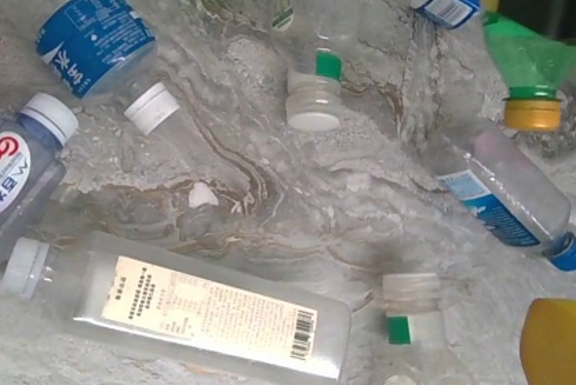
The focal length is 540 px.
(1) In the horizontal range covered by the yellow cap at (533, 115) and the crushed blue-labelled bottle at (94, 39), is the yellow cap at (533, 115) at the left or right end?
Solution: right
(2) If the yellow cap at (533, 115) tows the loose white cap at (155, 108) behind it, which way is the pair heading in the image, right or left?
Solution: right
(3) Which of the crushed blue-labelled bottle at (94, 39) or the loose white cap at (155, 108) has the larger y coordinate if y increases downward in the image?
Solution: the loose white cap
